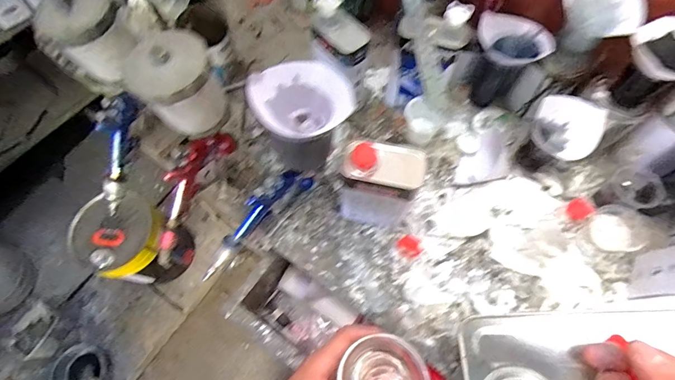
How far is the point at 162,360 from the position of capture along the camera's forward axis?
129.8 cm

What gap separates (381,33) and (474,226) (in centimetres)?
50.3

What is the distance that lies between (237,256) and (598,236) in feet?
3.89

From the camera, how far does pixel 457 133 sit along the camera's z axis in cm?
72.4

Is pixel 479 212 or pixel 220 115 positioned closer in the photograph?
pixel 220 115

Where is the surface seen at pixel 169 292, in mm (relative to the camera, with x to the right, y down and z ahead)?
(-645, 393, 1332)

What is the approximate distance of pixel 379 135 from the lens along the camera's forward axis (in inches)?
28.40

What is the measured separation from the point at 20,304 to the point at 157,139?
46.76 inches

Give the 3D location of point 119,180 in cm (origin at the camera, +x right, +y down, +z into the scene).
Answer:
(-42.5, -1.9, 67.9)

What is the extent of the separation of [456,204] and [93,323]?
4.642ft

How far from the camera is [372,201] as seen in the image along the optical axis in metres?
0.53

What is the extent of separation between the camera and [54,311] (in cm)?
130.4

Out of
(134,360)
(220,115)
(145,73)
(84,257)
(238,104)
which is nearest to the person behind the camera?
(145,73)

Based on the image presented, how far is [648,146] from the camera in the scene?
0.62m

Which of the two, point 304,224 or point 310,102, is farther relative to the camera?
point 304,224

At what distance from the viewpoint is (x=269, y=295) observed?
30.76 inches

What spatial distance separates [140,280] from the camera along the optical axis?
130.9cm

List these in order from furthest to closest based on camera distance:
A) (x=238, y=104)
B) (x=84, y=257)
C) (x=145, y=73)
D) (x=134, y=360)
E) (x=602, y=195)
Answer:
(x=134, y=360), (x=84, y=257), (x=602, y=195), (x=238, y=104), (x=145, y=73)

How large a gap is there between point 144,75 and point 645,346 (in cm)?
52.4

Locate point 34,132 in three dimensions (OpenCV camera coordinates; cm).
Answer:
(-105.5, -20.0, 121.3)

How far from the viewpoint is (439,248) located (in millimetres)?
603

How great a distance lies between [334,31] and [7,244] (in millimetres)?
1563
